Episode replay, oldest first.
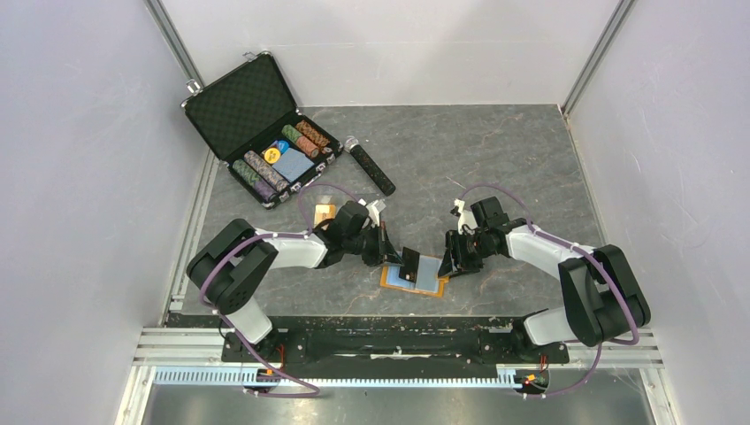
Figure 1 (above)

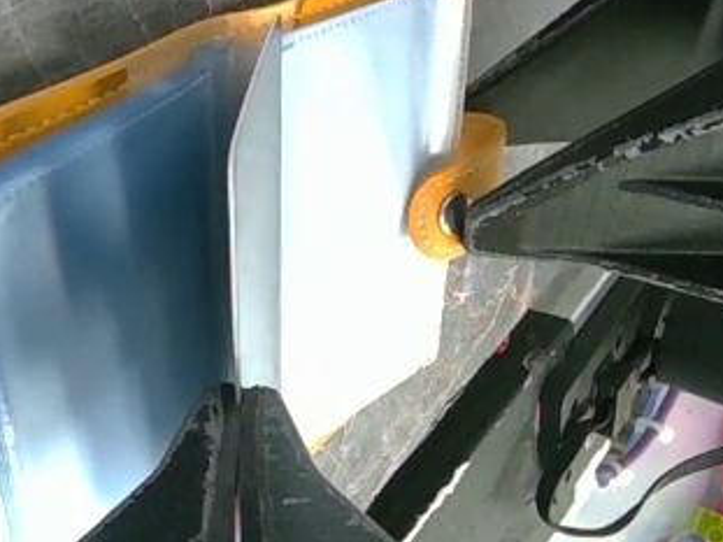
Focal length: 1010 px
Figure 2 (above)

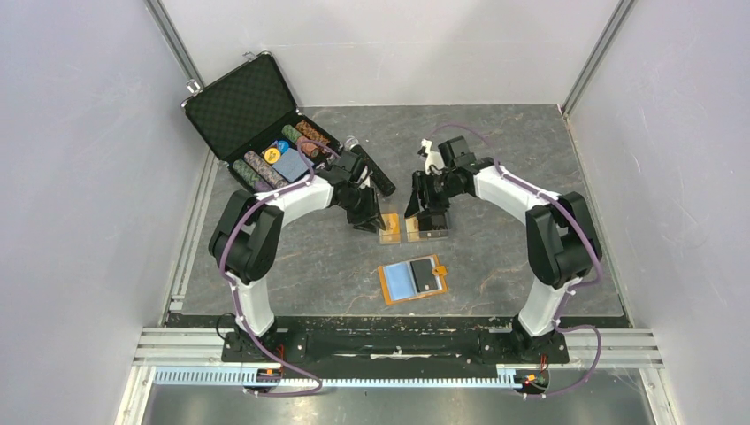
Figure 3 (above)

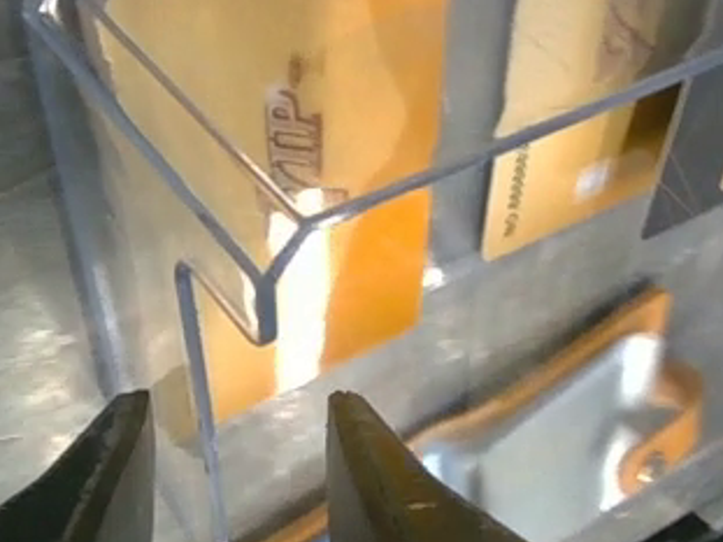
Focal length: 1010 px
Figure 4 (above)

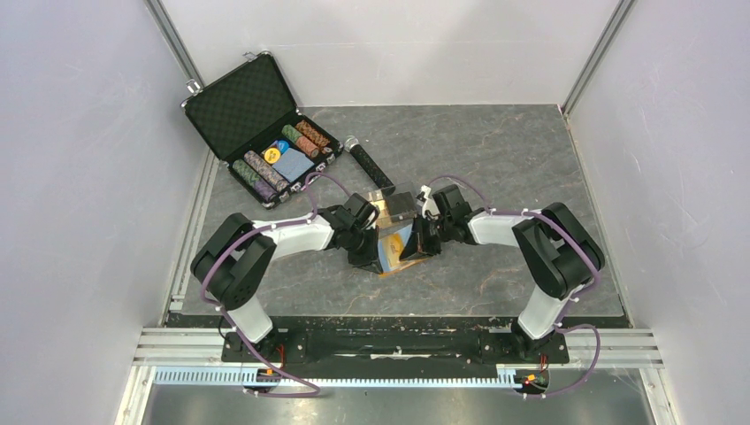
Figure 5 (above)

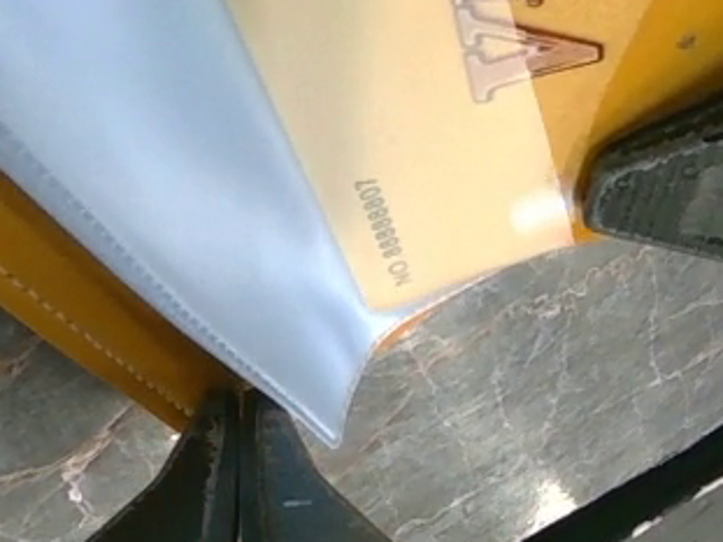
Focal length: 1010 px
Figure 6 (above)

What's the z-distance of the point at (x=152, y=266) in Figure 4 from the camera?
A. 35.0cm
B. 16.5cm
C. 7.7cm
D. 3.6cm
B
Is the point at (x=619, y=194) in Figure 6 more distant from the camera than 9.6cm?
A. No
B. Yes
B
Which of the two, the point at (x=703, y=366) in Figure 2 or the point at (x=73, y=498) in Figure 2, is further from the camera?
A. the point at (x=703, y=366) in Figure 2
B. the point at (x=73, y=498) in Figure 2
A
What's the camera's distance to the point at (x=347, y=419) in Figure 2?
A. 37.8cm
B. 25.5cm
B
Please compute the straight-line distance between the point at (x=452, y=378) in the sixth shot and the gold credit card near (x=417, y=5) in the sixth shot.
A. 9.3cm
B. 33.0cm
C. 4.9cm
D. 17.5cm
A
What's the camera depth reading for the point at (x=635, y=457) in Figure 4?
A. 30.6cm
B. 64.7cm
A
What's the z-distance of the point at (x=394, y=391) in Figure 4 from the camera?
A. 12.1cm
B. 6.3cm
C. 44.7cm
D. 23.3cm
D
